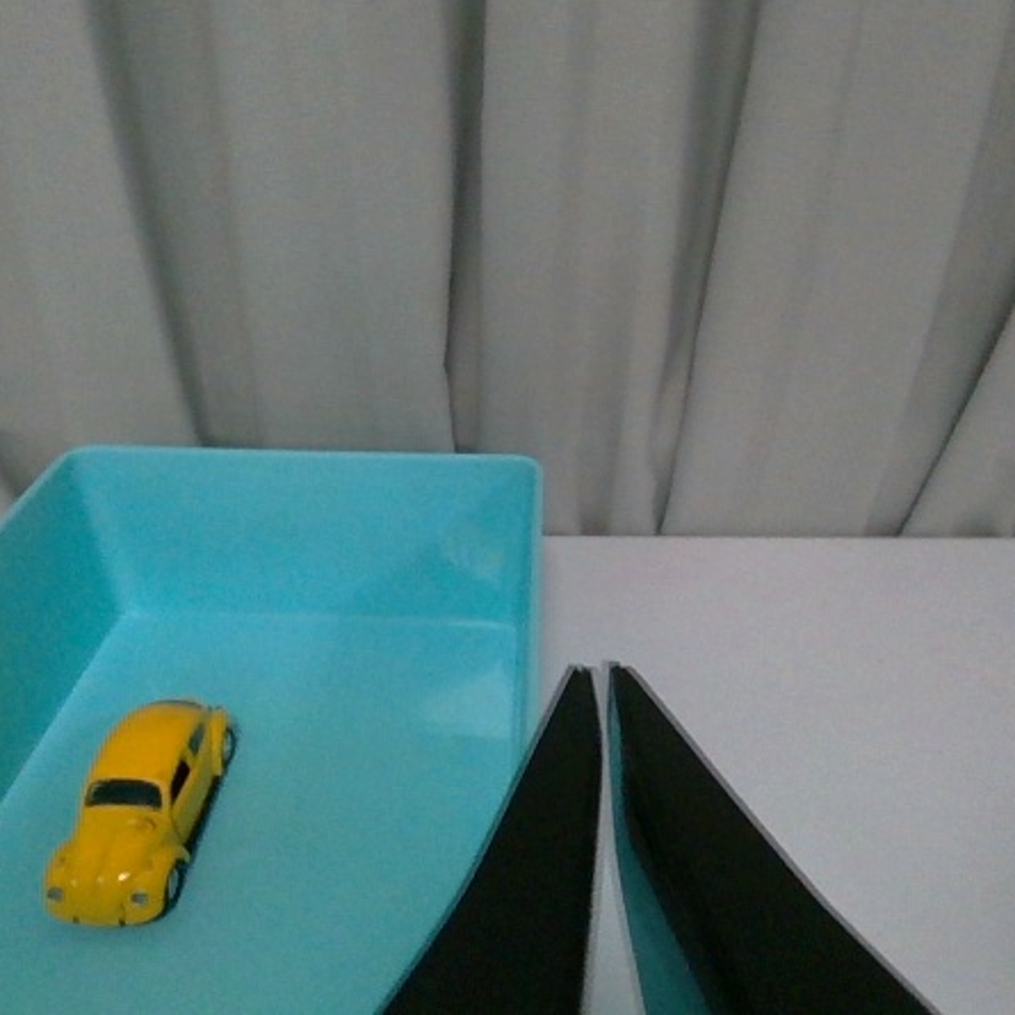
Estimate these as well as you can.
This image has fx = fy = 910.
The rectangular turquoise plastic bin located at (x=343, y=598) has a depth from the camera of 49 cm.
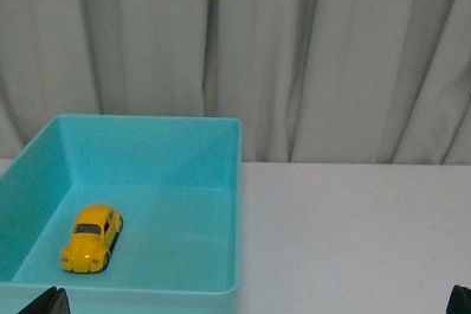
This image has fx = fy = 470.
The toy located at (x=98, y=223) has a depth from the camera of 49 cm.
